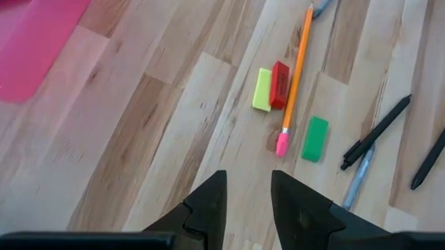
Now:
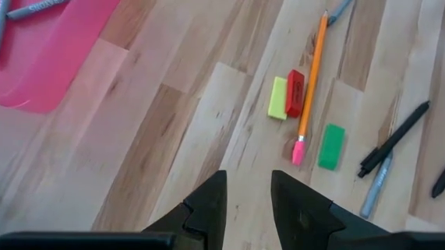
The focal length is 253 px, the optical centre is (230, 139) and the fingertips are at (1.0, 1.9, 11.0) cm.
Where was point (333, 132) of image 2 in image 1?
[317, 124]
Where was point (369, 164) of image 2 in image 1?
[352, 157]
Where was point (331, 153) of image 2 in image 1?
[315, 146]
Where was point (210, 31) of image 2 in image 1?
[194, 20]
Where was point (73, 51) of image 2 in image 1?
[50, 38]
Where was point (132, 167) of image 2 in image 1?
[113, 157]
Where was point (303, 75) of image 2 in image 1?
[288, 67]
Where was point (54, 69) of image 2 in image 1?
[29, 55]
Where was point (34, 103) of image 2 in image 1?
[7, 90]
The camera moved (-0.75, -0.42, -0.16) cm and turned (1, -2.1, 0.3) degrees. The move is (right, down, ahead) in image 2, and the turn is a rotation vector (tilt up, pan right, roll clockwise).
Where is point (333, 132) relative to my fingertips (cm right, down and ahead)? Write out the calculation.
In image 1: (317, 124)
Lens distortion: small
Corrected for the turn = (317, 124) rotated by (-1, 2.1, -0.3) degrees = (327, 128)
Disparity in x = 327 - 333 = -6 px, too small to triangulate
Depth by eye ≈ 28.3 cm
Right of the camera ≈ 11.7 cm
Down from the camera ≈ -0.8 cm
Offset = (right, down, depth) - fingertips = (11.7, -0.8, 28.3) - (1.0, 1.9, 11.0) = (10.7, -2.7, 17.3) cm
Would closing now pinch that exact spot? no
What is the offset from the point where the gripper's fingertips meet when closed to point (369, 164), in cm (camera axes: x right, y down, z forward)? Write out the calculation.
In image 1: (352, 157)
Lens distortion: small
Corrected for the turn = (352, 157) rotated by (-1, 2.1, -0.3) degrees = (364, 161)
Disparity in x = 364 - 369 = -5 px, too small to triangulate
Depth by eye ≈ 28.3 cm
Right of the camera ≈ 15.7 cm
Down from the camera ≈ 2.8 cm
Offset = (right, down, depth) - fingertips = (15.7, 2.8, 28.3) - (1.0, 1.9, 11.0) = (14.7, 0.9, 17.3) cm
Would closing now pinch that exact spot? no
